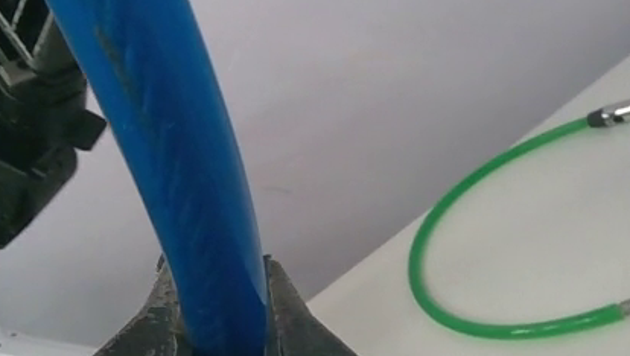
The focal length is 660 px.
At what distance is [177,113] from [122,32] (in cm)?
1.1

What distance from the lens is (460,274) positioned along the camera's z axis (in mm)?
680

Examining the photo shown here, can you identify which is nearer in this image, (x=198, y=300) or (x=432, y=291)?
(x=198, y=300)

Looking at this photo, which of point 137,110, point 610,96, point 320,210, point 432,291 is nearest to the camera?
point 137,110

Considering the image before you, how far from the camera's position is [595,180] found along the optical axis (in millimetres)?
671

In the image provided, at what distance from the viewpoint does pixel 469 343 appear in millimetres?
592

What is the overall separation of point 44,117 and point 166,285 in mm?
314

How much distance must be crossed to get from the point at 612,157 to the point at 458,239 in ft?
0.55

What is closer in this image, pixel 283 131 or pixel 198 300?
pixel 198 300

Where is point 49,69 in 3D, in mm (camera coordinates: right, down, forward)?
(-131, -54, 311)

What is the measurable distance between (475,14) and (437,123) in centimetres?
13.9

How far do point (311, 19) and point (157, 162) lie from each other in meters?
0.73

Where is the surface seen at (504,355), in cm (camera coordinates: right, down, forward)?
(15.4, 14.6, 55.7)

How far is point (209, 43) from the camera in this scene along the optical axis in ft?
2.52

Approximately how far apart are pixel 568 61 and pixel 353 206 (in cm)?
32.5

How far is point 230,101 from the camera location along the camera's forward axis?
79.3 centimetres

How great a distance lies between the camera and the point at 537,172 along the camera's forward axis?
0.74m

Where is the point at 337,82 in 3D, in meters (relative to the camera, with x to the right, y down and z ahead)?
(0.024, -0.116, 0.815)

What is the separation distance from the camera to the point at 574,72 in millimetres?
877

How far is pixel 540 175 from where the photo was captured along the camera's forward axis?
0.73m

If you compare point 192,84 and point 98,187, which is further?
point 98,187

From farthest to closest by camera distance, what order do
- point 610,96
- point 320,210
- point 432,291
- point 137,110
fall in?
point 320,210, point 610,96, point 432,291, point 137,110

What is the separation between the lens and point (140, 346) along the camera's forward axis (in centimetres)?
9.0
